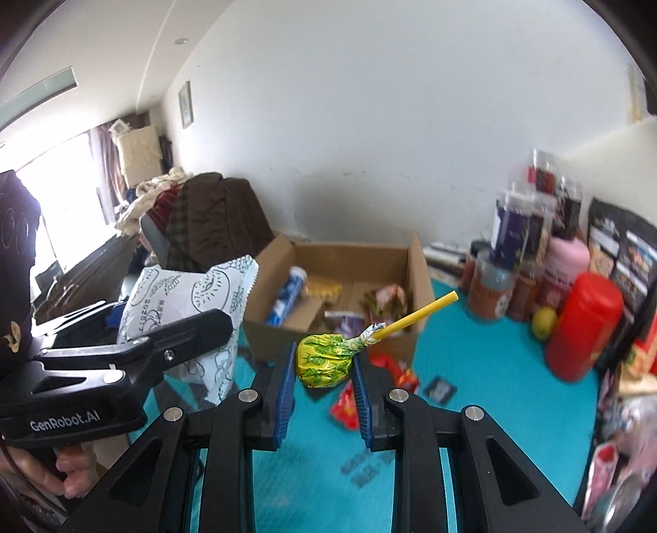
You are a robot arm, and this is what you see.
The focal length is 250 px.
pixel [492, 110] depth estimate: 14 in.
distant one of pixel [403, 380], pixel [470, 450]: Pixel [403, 380].
estimated depth of pixel [357, 422]: 10 in.
lens-to-pixel [259, 190] distance: 44 in.
camera range to pixel [369, 431]: 3 in.
pixel [371, 77] depth (from camera): 20 in.
